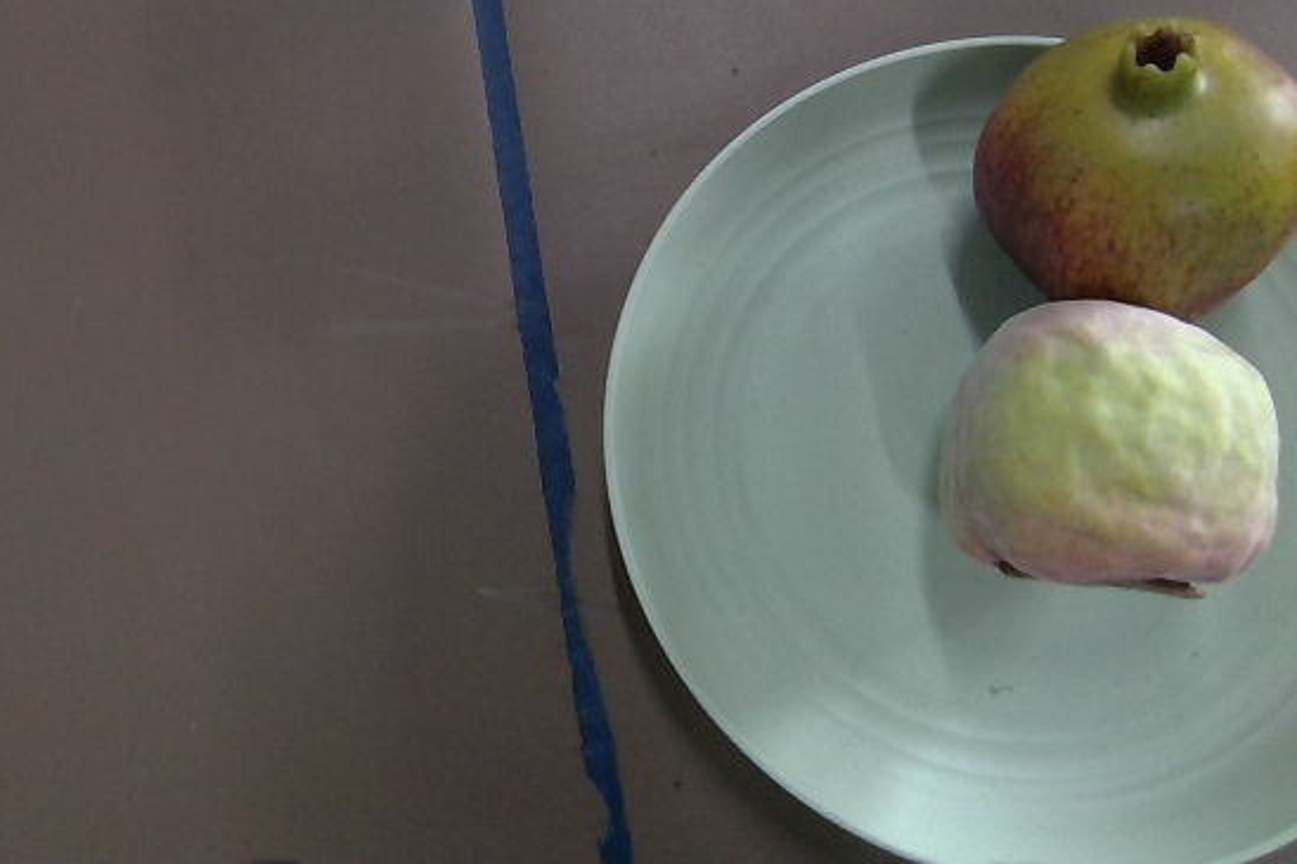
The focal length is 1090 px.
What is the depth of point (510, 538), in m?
0.335
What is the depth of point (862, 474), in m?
0.319
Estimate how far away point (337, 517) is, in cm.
34.3
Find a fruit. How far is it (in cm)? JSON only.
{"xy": [1137, 155], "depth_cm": 25.6}
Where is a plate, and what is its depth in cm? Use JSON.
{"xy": [973, 716], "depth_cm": 30.2}
